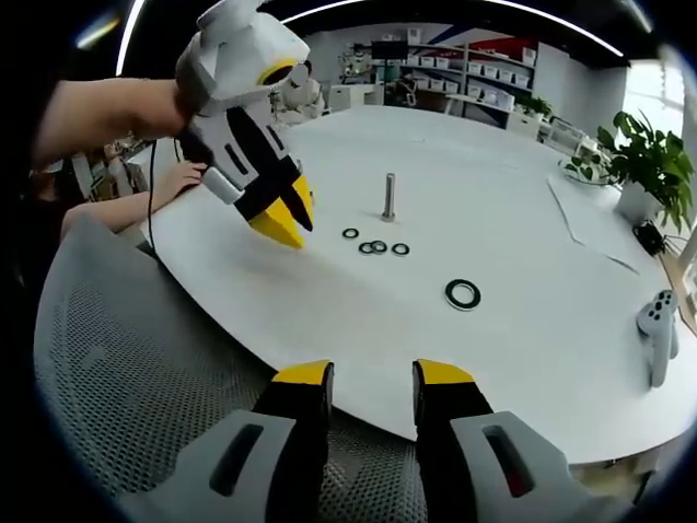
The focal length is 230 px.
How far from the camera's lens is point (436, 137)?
1.831 feet

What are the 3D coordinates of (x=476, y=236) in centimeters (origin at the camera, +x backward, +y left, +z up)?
(-25.1, -15.6, 3.0)

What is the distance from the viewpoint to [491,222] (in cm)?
26.9

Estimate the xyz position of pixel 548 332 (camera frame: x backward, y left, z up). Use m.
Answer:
(-0.151, -0.189, -0.068)

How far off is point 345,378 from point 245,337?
0.308 feet

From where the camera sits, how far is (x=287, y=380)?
0.085 m

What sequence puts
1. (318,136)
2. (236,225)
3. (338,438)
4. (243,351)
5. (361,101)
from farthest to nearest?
(361,101) > (318,136) > (236,225) > (243,351) > (338,438)

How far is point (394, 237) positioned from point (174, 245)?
1.082 feet

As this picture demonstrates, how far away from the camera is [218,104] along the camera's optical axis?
0.101 m

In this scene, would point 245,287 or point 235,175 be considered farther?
point 245,287

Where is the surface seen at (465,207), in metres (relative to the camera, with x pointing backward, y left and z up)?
(-0.297, -0.168, 0.079)

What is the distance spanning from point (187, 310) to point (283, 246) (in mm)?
138

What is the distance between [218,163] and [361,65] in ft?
16.196

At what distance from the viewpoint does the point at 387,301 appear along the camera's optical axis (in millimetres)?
200

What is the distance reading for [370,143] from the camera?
50.9cm

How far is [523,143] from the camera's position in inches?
24.30

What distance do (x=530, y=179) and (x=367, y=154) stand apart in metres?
0.376

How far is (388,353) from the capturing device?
0.541 feet

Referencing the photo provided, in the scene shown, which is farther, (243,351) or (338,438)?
(243,351)

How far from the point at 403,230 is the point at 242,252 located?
0.196 m

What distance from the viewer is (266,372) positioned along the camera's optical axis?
165mm

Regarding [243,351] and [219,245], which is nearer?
[243,351]

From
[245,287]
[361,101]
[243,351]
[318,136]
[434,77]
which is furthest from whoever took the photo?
[434,77]
